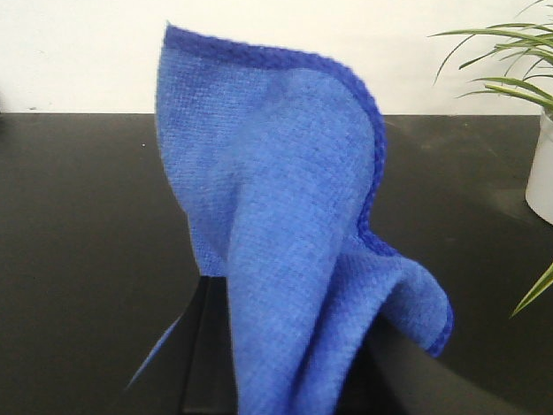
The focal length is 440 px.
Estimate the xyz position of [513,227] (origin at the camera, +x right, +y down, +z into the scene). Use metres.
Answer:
(0.313, 0.027, 0.586)

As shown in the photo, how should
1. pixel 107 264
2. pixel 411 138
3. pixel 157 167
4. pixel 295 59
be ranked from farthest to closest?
pixel 411 138 > pixel 157 167 > pixel 107 264 > pixel 295 59

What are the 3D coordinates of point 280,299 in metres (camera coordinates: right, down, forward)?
(0.001, 0.018, 0.085)

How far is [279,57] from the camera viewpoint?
0.10 m

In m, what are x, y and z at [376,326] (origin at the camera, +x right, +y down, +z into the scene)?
(0.020, 0.024, 0.088)

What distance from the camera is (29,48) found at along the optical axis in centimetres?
73.5

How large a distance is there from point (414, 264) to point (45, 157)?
69.7cm

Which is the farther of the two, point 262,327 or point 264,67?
point 264,67

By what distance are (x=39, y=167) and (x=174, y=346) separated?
659 millimetres

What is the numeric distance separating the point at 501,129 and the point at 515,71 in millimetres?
114

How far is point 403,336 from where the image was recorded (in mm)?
85

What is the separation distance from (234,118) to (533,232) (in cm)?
58.9

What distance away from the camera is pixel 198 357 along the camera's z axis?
0.08 m

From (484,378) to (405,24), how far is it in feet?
1.97

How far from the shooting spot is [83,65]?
75.9 cm

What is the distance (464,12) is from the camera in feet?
2.51

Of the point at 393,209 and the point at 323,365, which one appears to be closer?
the point at 323,365

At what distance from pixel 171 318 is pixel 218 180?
0.36m

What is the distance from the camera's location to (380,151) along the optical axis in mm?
112

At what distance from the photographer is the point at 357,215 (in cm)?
10.6

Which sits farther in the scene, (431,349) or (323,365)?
(431,349)

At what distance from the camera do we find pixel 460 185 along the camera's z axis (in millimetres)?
666

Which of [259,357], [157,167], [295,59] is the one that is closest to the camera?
[259,357]
